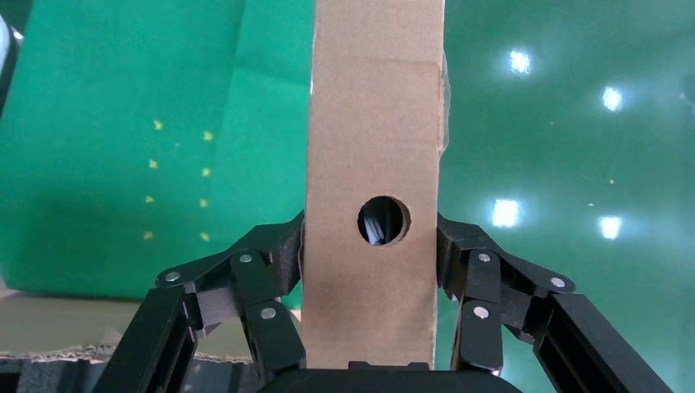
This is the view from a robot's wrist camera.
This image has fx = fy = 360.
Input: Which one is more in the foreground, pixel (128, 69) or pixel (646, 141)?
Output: It looks like pixel (128, 69) is nearer.
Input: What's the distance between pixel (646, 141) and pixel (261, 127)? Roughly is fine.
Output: It comes to 847 mm.
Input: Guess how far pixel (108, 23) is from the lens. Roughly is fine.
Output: Around 525 mm.
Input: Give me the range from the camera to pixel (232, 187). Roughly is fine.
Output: The camera is 556 mm from pixel (232, 187).
